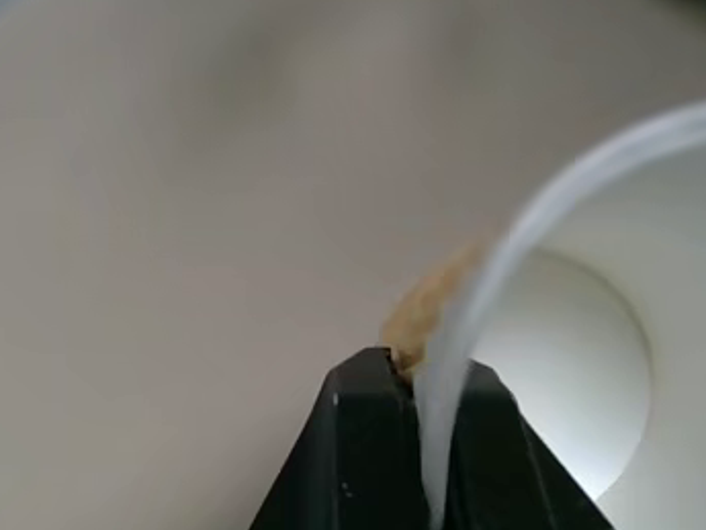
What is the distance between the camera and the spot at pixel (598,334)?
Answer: Approx. 5.2 inches.
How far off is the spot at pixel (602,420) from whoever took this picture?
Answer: Approx. 5.3 inches.
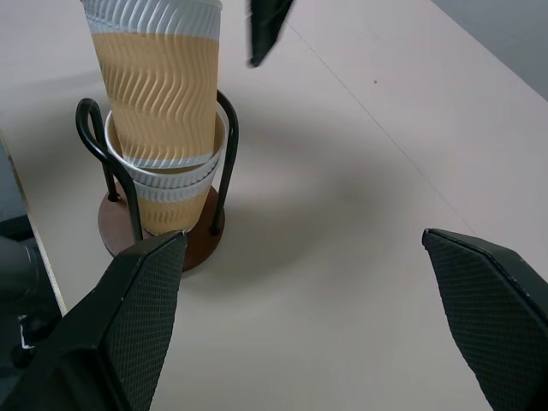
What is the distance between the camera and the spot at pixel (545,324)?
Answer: Approx. 2.3 inches.
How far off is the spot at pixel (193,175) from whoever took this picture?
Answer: Approx. 8.2 inches.
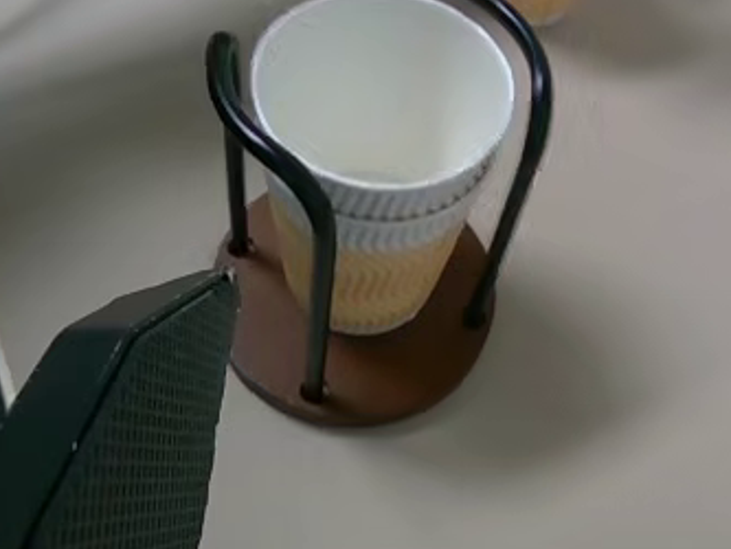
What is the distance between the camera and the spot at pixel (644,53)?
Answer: Approx. 16.2 inches.
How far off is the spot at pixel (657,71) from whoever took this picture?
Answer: Approx. 16.0 inches.
